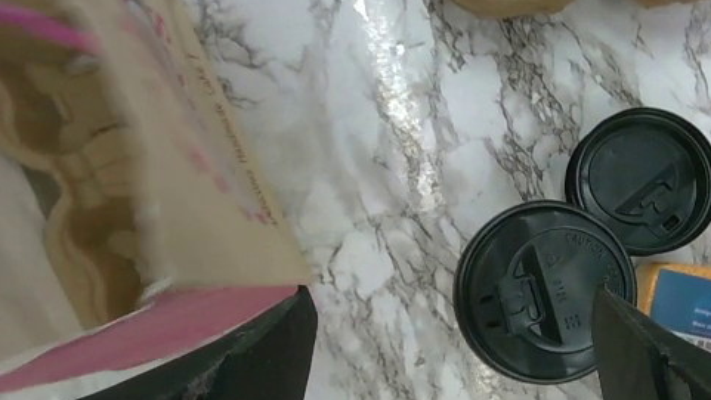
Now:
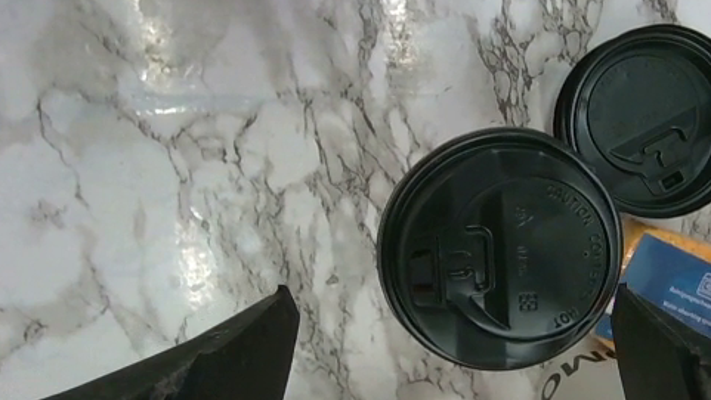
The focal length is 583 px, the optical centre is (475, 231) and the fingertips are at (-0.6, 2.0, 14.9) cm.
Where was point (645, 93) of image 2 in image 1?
[630, 162]
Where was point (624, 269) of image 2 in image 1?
[651, 301]
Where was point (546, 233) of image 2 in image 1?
[573, 269]
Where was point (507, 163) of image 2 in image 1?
[533, 224]
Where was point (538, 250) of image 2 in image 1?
[570, 281]
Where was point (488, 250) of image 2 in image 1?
[534, 289]
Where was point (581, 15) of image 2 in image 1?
[568, 117]
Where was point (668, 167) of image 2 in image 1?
[664, 213]
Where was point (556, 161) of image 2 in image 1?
[568, 216]
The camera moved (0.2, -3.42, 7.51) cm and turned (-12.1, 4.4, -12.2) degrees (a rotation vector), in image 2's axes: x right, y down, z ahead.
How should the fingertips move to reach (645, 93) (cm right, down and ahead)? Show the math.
Match in image 1: (630, 162)
Lens distortion: small
Corrected for the turn = (630, 162) rotated by (12.1, -4.4, 12.2) degrees = (613, 67)
Disparity in x = 613 − 645 = -32 px
Pixels from centre = 613 − 475 = 138 px
Depth = (focal length × move right − pixels from centre × move ahead) / disparity = (583 × 0.2 − 138 × 7.51) / (-32) = (116.6 − 1036.38) / (-32) = -919.78 / (-32) = 28.7 cm
Right of the camera = (x − centre x) × depth / focal length = (645 − 475) × 28.7 / 583 = 8.4 cm
Down from the camera = (y − centre y) × depth / focal length = (93 − 231) × 28.7 / 583 = -6.8 cm
From the fingertips = (right, down, depth) − fingertips = (8.4, -6.8, 28.7) − (-0.6, 2.0, 14.9) = (9.0, -8.8, 13.8) cm
Would the fingertips close on that exact spot? no
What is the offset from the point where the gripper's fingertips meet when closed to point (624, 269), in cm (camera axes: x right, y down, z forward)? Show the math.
Match in image 1: (651, 301)
Lens distortion: small
Corrected for the turn = (651, 301) rotated by (12.1, -4.4, 12.2) degrees = (597, 208)
Disparity in y = 208 − 269 = -61 px
Pixels from centre = 208 − 231 = -23 px
Depth = (focal length × move down − pixels from centre × move ahead) / disparity = (583 × (-3.42) − (-23) × 7.51) / (-61) = (-1993.86 − (-172.73)) / (-61) = -1821.13 / (-61) = 29.9 cm
Right of the camera = (x − centre x) × depth / focal length = (624 − 475) × 29.9 / 583 = 7.6 cm
Down from the camera = (y − centre y) × depth / focal length = (269 − 231) × 29.9 / 583 = 1.9 cm
From the fingertips = (right, down, depth) − fingertips = (7.6, 1.9, 29.9) − (-0.6, 2.0, 14.9) = (8.2, -0.1, 15.0) cm
Would the fingertips close on that exact spot? no
